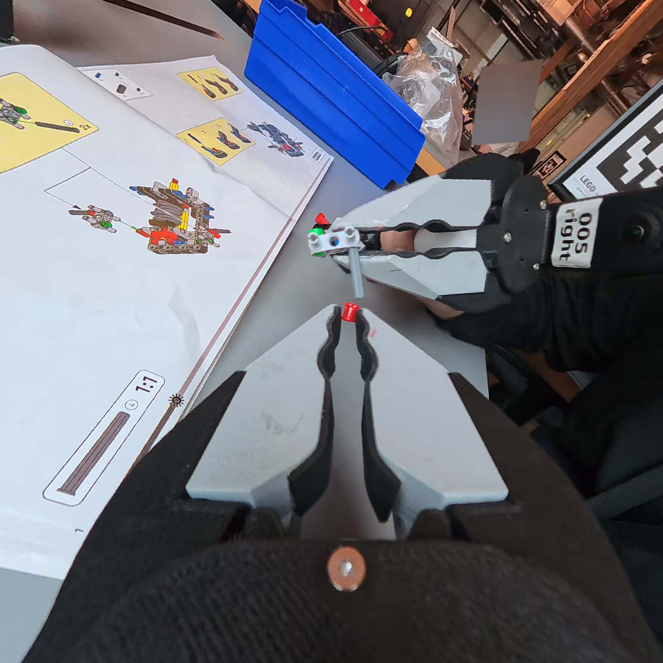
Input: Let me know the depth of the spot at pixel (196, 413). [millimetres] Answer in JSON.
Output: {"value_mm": 83}
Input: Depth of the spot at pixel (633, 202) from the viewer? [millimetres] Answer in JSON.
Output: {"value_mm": 163}
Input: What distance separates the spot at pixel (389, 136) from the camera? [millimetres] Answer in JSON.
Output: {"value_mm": 505}
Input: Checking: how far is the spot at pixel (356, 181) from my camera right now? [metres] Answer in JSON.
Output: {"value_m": 0.506}
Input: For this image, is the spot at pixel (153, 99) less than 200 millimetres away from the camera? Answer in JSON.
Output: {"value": false}
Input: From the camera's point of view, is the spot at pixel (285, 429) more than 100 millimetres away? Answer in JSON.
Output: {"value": false}
